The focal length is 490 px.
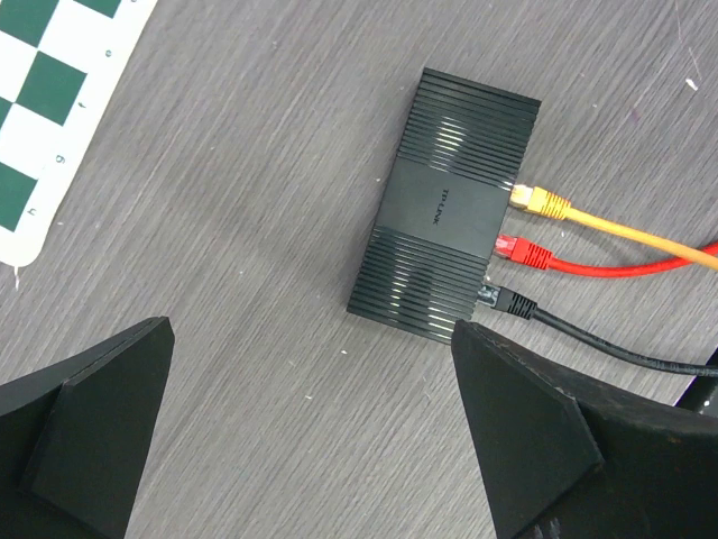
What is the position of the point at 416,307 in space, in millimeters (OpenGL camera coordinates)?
(30, -20, -263)

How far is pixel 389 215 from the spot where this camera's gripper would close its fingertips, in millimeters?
129

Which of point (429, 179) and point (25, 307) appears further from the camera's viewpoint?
point (25, 307)

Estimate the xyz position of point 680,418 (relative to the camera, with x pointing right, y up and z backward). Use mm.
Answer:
(49, -23, -78)

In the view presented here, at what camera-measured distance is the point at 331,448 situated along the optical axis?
29.0 centimetres

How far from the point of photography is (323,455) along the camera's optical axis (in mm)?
290

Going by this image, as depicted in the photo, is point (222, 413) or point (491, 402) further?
point (222, 413)

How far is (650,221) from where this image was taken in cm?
29.1

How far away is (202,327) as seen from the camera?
29.0cm

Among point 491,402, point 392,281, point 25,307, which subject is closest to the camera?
point 491,402

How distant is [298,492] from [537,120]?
26.2 cm

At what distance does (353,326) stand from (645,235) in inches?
6.48

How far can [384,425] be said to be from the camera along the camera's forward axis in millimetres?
291

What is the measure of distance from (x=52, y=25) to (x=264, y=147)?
15.8cm

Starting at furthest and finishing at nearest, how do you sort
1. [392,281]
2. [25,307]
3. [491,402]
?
[25,307] > [392,281] > [491,402]

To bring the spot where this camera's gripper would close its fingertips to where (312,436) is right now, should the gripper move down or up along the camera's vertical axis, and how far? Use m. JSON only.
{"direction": "down", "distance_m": 0.082}

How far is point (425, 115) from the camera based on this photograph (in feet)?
0.868

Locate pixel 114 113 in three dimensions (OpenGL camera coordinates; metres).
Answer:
(-0.152, 0.097, -0.290)

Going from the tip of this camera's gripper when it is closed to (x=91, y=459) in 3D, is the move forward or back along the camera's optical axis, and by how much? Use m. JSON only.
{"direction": "back", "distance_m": 0.054}

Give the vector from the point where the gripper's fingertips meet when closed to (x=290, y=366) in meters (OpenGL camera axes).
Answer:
(-0.026, -0.040, -0.142)

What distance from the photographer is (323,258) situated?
29.1 centimetres

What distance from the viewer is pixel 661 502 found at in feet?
0.208

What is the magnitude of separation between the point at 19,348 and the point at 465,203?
286 mm

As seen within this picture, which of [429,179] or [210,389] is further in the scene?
[210,389]

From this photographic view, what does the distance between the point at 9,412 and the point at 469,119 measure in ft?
0.810

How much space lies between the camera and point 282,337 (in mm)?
290

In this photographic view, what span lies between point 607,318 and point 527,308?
2.16 inches
